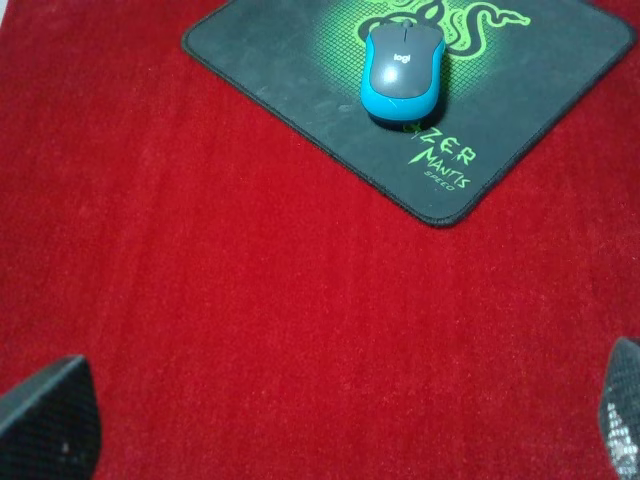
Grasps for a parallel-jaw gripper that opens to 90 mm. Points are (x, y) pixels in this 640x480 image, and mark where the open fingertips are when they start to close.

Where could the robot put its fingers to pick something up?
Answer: [[348, 80], [453, 90]]

